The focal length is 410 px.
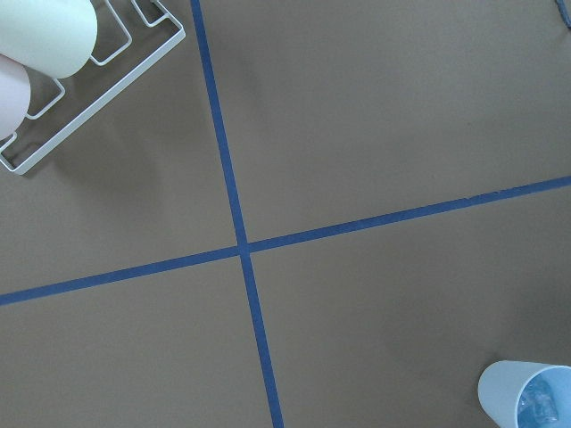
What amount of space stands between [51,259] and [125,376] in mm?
136

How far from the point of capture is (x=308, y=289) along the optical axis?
0.410 metres

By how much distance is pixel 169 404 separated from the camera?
15.44 inches

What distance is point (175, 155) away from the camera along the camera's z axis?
42.7cm

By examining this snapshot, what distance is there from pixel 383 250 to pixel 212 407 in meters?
0.224

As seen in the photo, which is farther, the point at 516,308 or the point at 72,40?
the point at 516,308

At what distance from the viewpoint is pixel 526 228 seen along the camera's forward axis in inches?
16.70

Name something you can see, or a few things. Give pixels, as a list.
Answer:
- wire rack (98, 81)

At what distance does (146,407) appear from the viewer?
391 mm

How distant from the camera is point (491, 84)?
17.62 inches

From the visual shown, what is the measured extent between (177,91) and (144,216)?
13.6cm

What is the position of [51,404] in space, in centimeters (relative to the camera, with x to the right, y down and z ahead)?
(-22.2, 17.8, 39.0)

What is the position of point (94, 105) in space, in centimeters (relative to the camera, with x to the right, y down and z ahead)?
(-19.7, -11.4, 42.5)

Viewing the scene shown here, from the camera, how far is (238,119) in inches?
17.13

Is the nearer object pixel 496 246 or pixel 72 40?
pixel 72 40

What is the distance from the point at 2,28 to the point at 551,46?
0.525 metres

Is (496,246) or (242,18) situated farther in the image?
(242,18)

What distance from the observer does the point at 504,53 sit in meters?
0.454
